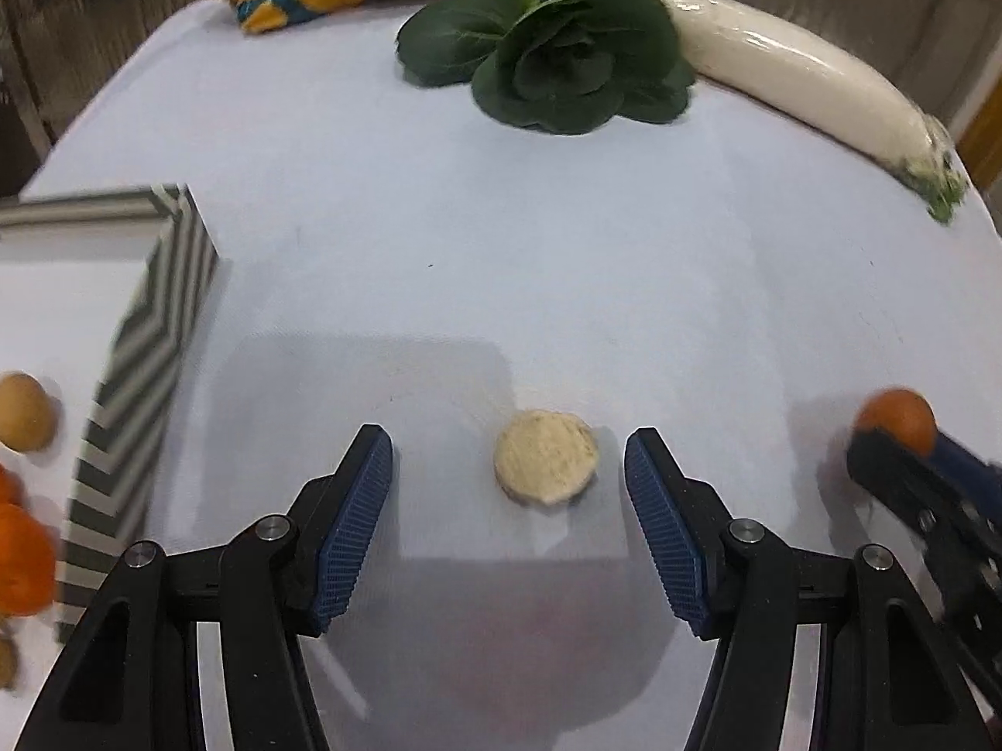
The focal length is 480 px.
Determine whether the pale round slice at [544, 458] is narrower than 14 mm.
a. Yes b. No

b.

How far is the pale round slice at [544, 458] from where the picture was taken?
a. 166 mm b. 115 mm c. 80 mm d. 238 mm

b.

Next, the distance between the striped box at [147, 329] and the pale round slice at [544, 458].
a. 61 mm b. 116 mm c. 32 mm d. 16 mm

b.

